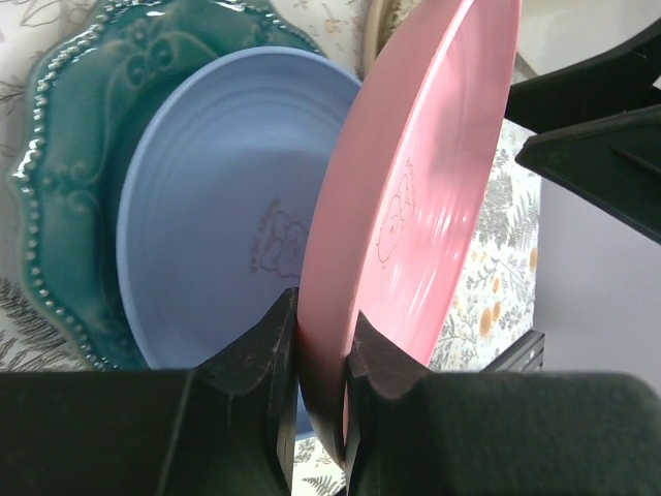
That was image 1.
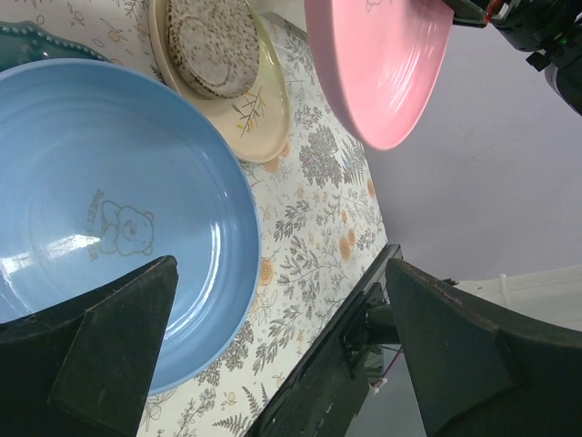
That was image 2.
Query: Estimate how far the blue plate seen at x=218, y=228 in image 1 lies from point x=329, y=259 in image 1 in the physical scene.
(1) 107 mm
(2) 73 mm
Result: 1
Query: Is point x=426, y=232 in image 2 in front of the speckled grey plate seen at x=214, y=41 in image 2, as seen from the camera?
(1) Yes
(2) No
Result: 2
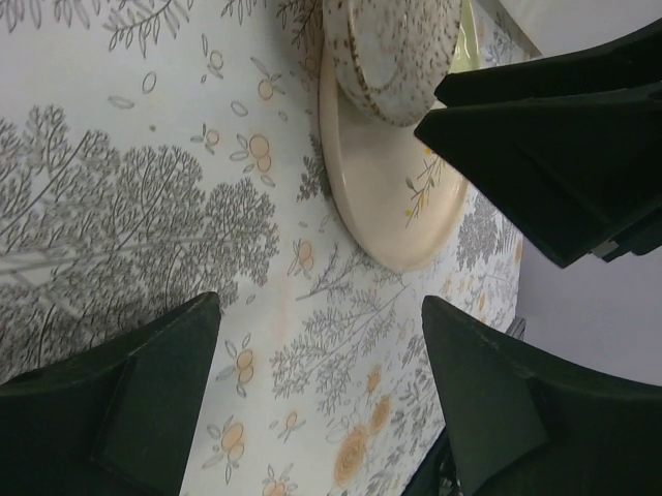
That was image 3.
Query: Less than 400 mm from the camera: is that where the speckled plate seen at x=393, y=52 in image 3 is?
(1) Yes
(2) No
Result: 1
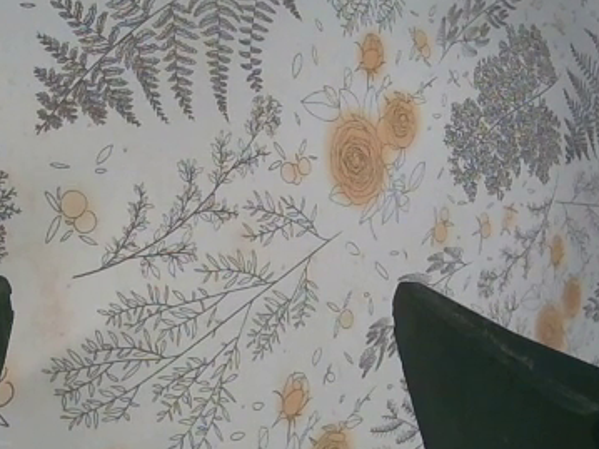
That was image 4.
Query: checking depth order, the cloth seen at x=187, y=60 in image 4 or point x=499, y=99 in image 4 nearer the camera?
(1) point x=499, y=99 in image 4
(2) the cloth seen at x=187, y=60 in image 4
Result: 2
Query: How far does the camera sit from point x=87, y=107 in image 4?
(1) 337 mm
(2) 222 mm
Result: 2
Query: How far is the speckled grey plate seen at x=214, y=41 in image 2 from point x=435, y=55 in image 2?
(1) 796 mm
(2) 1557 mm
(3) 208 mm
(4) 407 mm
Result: 3
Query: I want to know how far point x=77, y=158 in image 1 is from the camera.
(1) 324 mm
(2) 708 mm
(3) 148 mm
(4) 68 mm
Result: 3
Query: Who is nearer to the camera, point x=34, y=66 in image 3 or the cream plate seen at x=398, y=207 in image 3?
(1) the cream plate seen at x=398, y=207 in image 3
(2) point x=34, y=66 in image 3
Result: 2
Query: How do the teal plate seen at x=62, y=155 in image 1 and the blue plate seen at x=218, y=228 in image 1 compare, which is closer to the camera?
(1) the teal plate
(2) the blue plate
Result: 1
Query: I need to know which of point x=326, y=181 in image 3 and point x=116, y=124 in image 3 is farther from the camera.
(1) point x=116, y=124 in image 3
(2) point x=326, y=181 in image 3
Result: 2
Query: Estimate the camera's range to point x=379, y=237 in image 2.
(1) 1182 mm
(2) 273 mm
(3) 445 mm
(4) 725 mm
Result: 4
